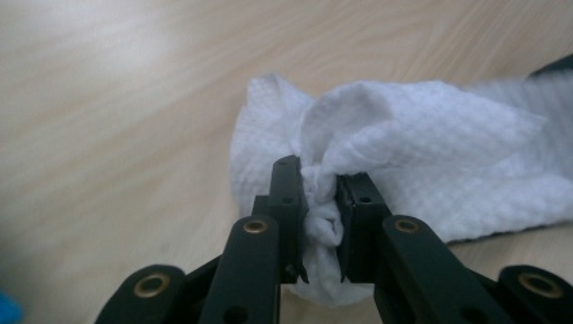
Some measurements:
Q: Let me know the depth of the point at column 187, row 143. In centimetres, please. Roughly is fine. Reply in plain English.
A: Its depth is about 13cm.
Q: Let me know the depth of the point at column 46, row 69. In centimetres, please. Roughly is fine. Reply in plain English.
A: Its depth is about 15cm.
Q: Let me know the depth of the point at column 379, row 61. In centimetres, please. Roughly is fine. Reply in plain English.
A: Its depth is about 18cm.
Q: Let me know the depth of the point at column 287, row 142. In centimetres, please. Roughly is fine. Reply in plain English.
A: Its depth is about 11cm.
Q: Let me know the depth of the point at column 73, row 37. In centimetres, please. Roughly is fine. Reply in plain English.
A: Its depth is about 16cm.
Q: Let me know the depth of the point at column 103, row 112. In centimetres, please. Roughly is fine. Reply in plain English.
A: Its depth is about 14cm.
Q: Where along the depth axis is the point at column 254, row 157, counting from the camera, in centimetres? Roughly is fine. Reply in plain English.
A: The camera is 11cm from the point at column 254, row 157.
